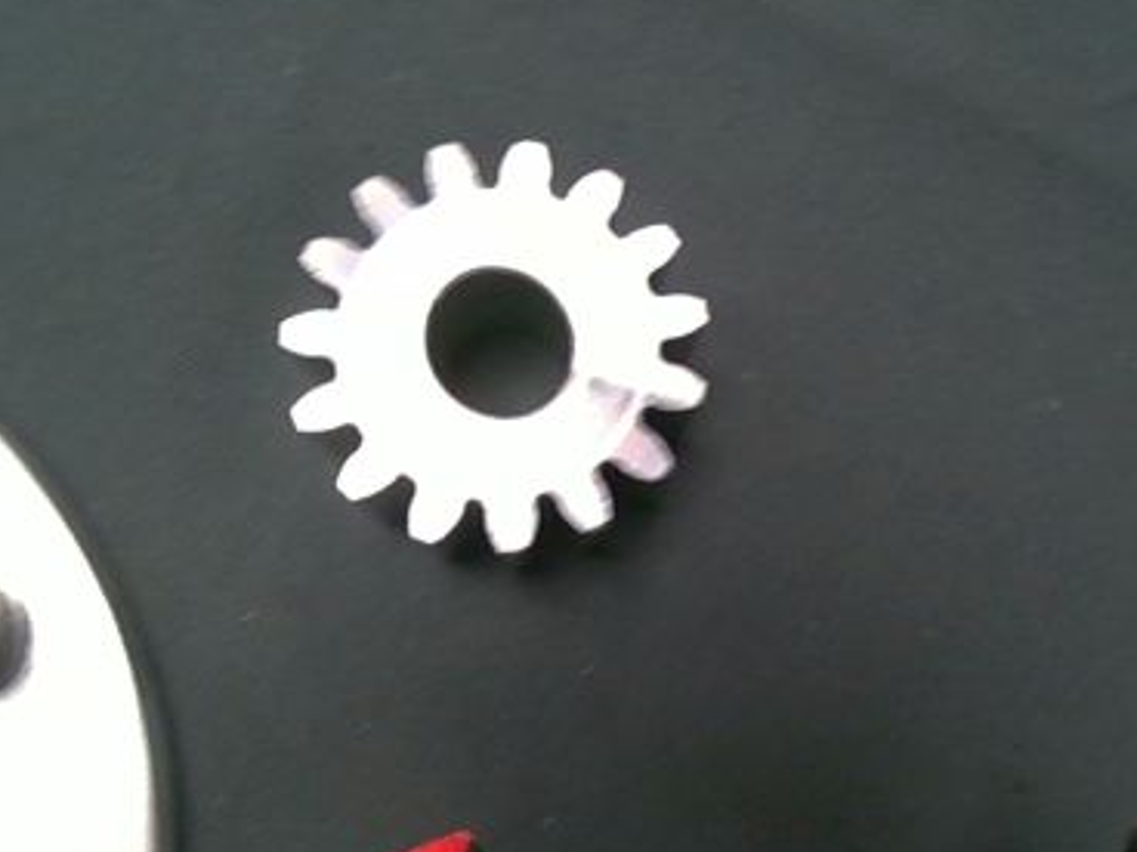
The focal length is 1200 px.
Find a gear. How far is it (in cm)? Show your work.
Pixel: (461, 455)
Edges: (282, 347), (659, 347)
Apparent span = 659 - 282 = 377 px
Physical span ≈ 3.7 cm
Distance from the camera = focal length × physical span / apparent span = 1200 × 3.7 / 377 = 11.8 cm
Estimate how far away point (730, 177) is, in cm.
14.6
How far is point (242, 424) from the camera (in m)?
0.136
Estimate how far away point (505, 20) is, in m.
0.143
